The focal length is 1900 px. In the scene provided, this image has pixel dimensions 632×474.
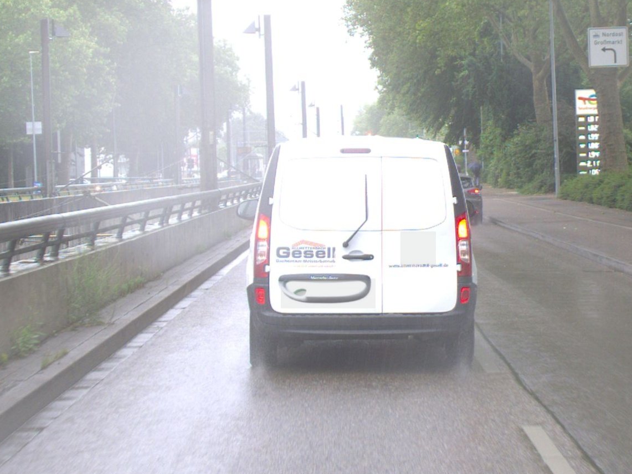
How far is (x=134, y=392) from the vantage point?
1332 centimetres

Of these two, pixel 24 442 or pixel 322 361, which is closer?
pixel 24 442

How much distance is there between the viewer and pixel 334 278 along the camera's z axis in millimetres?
13648

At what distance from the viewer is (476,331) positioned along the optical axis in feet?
44.6

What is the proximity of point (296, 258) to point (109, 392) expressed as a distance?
1.63 meters

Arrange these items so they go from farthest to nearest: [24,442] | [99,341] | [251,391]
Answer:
[99,341] > [251,391] > [24,442]

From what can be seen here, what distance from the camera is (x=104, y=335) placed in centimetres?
1639

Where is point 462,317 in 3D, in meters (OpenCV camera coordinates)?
(1.05, 0.58, 13.65)

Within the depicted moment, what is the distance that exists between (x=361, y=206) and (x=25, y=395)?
283cm

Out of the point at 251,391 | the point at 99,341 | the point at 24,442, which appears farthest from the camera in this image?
the point at 99,341

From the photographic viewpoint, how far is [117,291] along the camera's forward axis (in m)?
17.0

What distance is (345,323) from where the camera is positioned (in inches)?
537

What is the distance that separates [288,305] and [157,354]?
9.26 feet

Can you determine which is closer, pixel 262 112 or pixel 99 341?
pixel 262 112

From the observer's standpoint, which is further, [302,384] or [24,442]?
[302,384]

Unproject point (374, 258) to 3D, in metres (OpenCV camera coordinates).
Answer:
(0.42, 0.16, 13.63)

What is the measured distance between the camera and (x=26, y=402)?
11.9 metres

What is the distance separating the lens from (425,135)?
1364cm

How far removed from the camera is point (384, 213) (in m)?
13.6

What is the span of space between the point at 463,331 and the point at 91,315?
4525mm

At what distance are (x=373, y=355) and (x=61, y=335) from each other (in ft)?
10.9

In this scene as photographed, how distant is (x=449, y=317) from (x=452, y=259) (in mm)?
412

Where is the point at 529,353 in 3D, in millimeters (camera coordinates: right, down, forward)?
(1778, 962, 15805)
